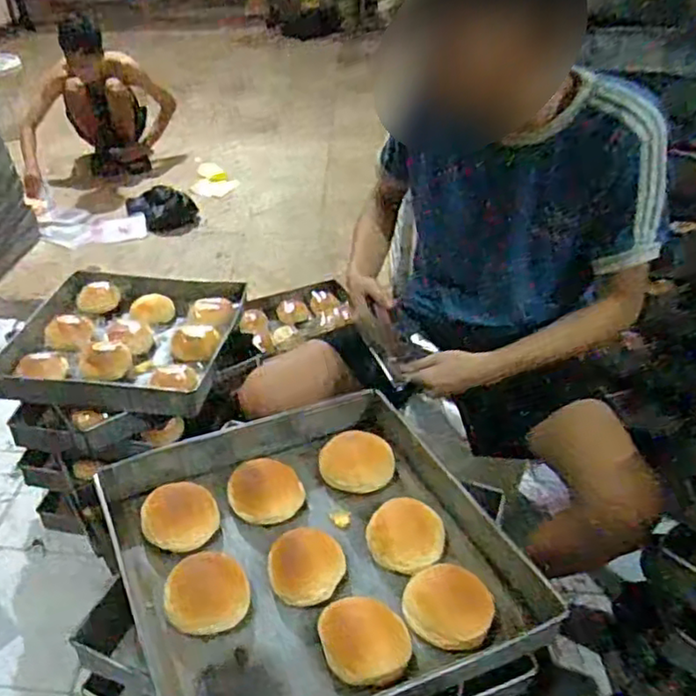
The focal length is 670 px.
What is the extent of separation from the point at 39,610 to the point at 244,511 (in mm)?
835

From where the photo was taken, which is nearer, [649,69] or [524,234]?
[524,234]

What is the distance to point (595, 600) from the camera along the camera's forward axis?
132.9cm

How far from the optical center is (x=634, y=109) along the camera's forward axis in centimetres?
100.7

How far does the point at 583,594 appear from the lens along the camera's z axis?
4.398 feet

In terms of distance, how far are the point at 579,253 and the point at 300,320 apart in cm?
119.1

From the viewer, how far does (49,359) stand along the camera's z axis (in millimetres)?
1271

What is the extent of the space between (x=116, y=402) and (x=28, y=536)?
0.52 m

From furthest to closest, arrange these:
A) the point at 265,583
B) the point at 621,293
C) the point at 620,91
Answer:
1. the point at 621,293
2. the point at 620,91
3. the point at 265,583

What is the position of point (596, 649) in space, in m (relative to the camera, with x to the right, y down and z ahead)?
(0.465, 0.573, 1.266)

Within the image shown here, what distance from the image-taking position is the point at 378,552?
777 mm

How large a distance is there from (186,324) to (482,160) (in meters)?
0.66

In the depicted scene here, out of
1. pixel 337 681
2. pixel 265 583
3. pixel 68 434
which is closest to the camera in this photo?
pixel 337 681

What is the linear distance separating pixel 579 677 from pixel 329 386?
0.70m

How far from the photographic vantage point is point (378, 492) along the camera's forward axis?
89.3cm

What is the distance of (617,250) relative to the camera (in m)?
1.10

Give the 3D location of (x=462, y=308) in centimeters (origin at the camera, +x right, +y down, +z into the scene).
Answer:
(20.8, -6.9, 129.5)

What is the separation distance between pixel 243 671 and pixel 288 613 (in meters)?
0.08

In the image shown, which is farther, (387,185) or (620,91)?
(387,185)

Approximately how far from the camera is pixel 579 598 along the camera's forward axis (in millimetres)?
1345

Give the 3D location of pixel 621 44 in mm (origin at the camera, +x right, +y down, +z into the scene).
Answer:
(476, -530, 1315)

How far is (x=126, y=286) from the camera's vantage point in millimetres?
1563

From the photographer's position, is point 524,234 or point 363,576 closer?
point 363,576
